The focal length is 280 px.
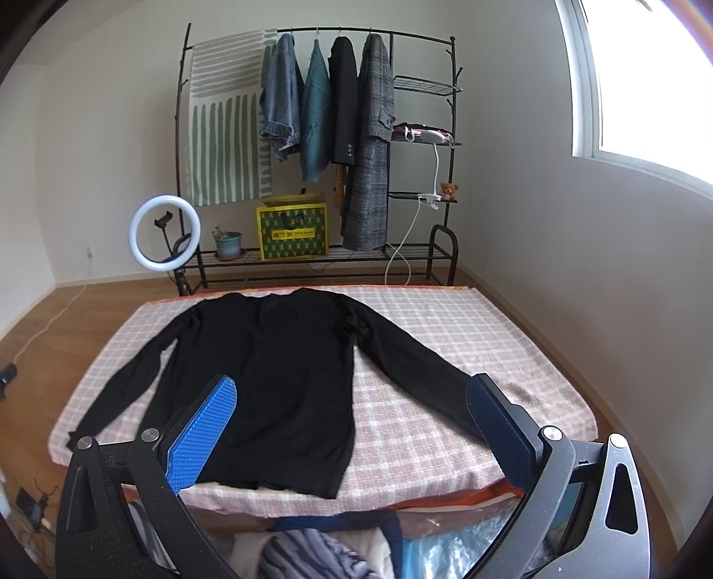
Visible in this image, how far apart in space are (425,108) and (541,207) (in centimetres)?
91.0

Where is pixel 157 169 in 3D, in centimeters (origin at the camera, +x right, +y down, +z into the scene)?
(-123.4, -80.9, 127.4)

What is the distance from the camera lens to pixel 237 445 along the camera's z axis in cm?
34.5

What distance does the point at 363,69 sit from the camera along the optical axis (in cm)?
82.8

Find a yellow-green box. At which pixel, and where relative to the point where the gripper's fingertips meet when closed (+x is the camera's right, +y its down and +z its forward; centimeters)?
(292, 232), offset (-27.0, -33.2, 108.6)

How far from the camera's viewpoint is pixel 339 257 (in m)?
1.318

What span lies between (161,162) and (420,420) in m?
1.886

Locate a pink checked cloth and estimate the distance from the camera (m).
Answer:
(446, 312), 0.735 m

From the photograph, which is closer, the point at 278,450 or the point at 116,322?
the point at 278,450

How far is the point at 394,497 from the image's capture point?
29.8 cm

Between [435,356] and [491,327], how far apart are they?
0.238 metres

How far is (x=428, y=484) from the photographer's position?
305 mm

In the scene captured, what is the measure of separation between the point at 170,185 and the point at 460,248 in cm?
202.8

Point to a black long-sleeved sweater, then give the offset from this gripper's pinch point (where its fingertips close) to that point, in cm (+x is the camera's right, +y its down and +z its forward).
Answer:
[276,356], offset (-15.4, 8.8, 41.1)

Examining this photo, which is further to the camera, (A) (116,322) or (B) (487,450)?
(A) (116,322)

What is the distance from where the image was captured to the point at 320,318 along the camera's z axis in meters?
0.672

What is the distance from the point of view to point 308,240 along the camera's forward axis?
4.094ft

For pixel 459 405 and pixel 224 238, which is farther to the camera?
pixel 224 238

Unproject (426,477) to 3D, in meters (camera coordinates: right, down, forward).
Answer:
(0.106, 0.255, 0.314)

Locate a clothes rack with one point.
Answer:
(391,61)

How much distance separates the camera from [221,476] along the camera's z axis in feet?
0.955
